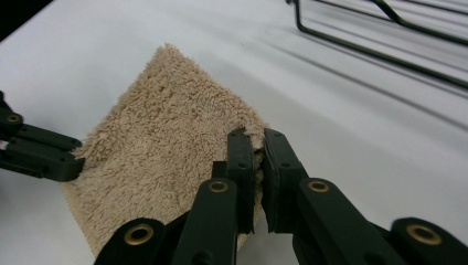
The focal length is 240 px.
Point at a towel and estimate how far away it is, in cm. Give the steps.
Location: (160, 149)
Edges: (89, 246), (220, 85)
Span in the image = sqrt((220 - 89)^2 + (246 - 85)^2) = 208 px
Real span: about 13.0 cm
Depth = focal length * real span / span in the image = 240 * 13.0 / 208 = 15.0 cm
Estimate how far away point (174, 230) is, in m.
0.06
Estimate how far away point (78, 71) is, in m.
0.26
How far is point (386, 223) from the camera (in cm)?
13.0
